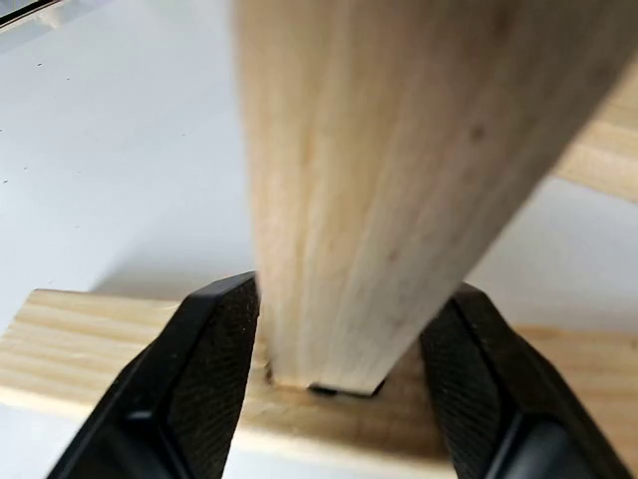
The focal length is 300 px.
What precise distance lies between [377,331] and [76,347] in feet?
0.342

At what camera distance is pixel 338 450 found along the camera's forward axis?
0.080 m

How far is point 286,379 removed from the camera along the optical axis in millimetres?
84

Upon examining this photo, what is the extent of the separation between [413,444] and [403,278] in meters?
0.048

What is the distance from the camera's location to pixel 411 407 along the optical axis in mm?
79

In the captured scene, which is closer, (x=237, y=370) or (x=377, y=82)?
(x=377, y=82)

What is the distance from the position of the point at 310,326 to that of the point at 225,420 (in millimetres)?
28

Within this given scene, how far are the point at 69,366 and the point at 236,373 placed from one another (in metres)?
0.070

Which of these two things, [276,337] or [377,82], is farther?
[276,337]

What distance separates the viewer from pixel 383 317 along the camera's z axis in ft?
0.201

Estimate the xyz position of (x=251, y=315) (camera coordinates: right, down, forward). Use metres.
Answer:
(-0.020, 0.015, 0.082)

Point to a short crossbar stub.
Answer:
(379,181)

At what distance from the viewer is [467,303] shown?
0.213 feet

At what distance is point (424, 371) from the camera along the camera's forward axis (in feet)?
0.263

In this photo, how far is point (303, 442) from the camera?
8.1cm

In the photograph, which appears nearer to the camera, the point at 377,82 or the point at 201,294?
the point at 377,82

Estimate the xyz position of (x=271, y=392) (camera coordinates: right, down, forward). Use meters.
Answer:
(-0.016, 0.038, 0.085)

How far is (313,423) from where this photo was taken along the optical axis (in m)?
0.082
